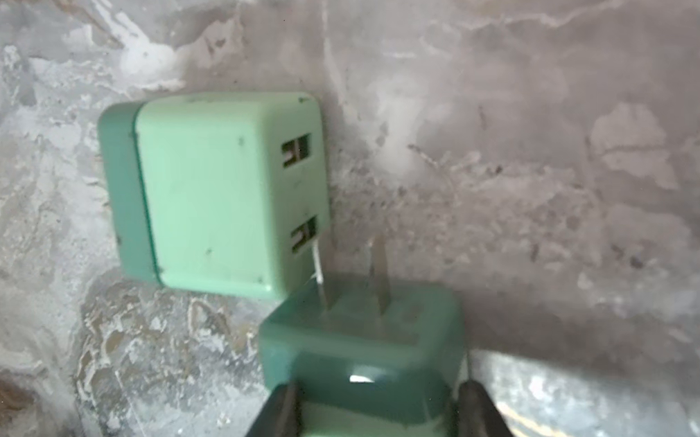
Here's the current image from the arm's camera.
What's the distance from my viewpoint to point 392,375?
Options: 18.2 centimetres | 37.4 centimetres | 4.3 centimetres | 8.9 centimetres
8.9 centimetres
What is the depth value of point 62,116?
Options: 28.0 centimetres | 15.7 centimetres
15.7 centimetres
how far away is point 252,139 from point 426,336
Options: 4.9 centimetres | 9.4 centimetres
4.9 centimetres
